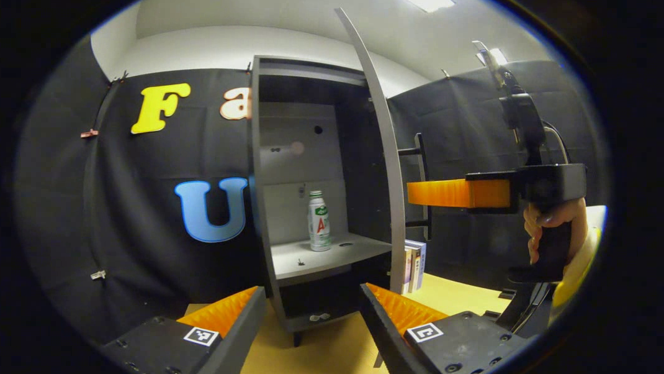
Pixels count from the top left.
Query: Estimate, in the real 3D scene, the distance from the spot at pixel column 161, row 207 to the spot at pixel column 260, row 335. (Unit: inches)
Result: 28 in
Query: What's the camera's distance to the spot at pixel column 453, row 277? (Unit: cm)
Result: 102 cm
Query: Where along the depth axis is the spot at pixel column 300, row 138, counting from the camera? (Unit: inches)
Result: 30 in
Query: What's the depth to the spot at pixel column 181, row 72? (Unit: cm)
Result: 67 cm
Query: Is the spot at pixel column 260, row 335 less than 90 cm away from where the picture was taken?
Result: Yep
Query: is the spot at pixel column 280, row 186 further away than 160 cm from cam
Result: Nope
